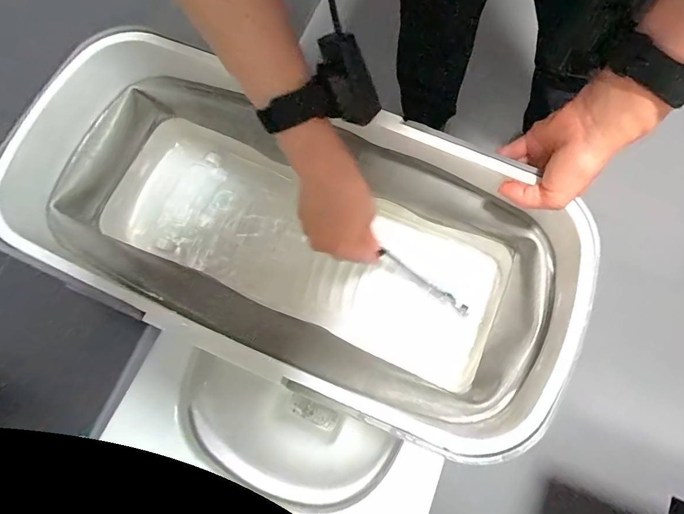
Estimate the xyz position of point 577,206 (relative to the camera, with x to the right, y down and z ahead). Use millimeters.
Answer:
(198, -43, 326)

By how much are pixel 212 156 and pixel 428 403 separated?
0.400m

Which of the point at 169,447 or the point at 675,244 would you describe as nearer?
the point at 169,447

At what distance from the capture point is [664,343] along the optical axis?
3.717ft

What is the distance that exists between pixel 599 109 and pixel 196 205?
463 mm

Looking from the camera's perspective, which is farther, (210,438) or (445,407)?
(210,438)

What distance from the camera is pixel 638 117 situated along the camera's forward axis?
0.873 feet

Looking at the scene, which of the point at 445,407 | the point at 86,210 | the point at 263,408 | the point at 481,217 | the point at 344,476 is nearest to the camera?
the point at 445,407

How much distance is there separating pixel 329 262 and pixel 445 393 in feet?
0.684

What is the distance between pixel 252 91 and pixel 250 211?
0.778 feet

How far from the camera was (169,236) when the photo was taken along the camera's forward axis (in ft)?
1.761

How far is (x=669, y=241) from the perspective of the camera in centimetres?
118.8

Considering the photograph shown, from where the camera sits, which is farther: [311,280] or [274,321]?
[311,280]

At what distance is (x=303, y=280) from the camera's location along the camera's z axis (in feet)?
1.678

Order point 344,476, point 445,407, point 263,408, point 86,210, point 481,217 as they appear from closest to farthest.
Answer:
point 445,407 < point 481,217 < point 86,210 < point 344,476 < point 263,408

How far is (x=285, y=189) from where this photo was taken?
1.757 ft

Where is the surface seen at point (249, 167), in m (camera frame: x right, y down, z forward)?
(-0.118, -0.118, 0.548)

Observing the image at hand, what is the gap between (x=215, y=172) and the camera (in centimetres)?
55.6

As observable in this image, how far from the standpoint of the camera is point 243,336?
382 mm

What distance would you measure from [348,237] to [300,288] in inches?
6.02

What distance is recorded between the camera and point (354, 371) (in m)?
0.398

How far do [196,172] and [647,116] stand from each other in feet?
1.644

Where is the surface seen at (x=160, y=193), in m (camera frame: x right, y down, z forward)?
(-0.228, -0.082, 0.546)
